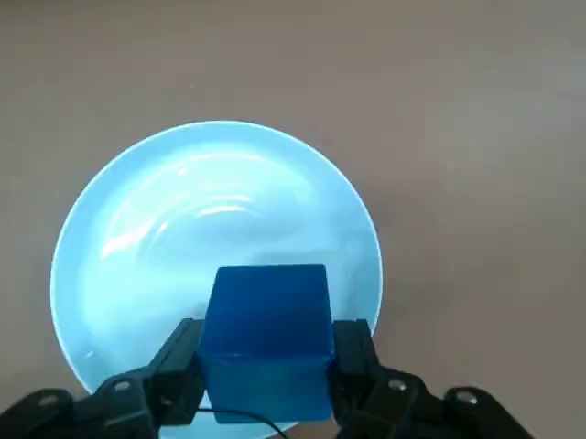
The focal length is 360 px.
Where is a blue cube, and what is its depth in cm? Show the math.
Position in the image: (269, 326)
Edges: (198, 350), (334, 346)
Apparent span = sqrt((334 - 198)**2 + (350 - 346)**2) = 136 px
Real span ~ 4.4 cm
Distance = focal length * real span / apparent span = 360 * 4.4 / 136 = 11.6 cm
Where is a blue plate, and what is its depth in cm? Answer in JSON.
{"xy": [183, 228], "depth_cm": 21.3}
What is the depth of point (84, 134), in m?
0.207
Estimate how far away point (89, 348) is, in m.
0.195
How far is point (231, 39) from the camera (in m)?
0.225
